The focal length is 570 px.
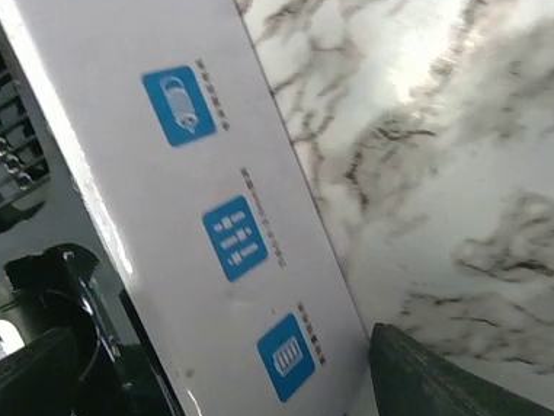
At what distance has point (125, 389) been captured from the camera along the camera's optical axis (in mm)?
134

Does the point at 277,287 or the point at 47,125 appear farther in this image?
the point at 277,287

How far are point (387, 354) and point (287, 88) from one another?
68mm

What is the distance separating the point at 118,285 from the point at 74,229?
0.016m

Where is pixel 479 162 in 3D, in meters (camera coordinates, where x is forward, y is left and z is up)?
(0.123, -0.042, 0.009)

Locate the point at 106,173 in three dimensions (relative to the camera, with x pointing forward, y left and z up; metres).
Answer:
(0.106, 0.032, 0.006)

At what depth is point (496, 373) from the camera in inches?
5.33

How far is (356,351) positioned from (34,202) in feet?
0.297

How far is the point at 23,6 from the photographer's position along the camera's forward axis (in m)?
0.101

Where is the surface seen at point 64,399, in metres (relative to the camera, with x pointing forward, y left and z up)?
(0.127, 0.050, -0.045)

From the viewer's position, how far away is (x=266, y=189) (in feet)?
0.457

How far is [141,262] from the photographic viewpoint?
0.107 metres

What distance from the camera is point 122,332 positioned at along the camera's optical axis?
12.5 cm

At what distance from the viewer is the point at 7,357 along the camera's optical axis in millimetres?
112

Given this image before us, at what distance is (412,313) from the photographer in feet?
0.472

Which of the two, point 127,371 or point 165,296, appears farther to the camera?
point 127,371

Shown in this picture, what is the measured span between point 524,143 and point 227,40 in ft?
0.232

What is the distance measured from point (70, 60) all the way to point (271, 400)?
0.081 metres

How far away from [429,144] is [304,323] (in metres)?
0.051

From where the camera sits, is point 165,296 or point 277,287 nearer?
point 165,296

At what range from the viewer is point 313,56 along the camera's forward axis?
0.136 m
